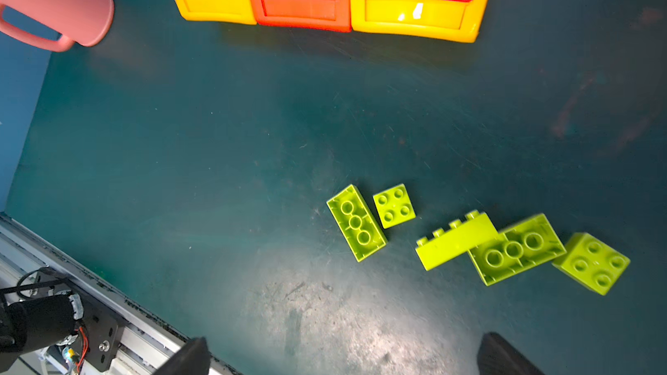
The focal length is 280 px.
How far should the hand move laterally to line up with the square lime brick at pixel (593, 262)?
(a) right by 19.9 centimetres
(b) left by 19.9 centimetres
(a) right by 19.9 centimetres
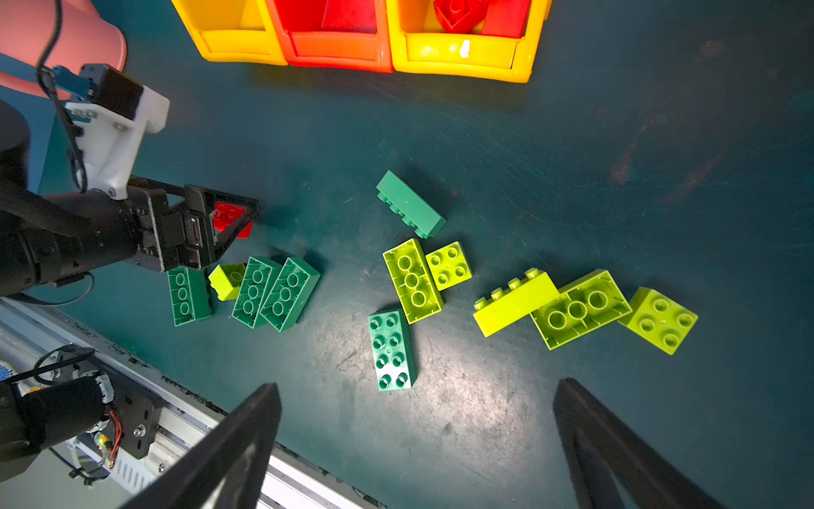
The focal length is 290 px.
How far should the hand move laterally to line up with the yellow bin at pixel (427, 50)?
right by 1.3 centimetres
